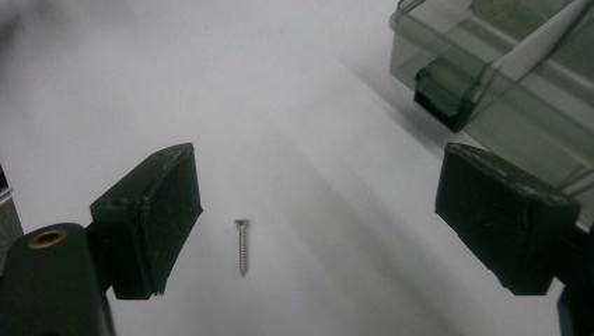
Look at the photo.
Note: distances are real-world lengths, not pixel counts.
dist the spot at pixel column 199, row 158 to the spot at pixel column 290, row 256 ... 7 cm
true distance the screw at column 241, row 247 to the spot at pixel column 495, row 79 ... 12 cm
the spot at pixel column 568, row 185-the spot at pixel column 395, row 91 closer to camera ... the spot at pixel column 568, row 185
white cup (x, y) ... white cup not found
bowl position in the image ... not visible
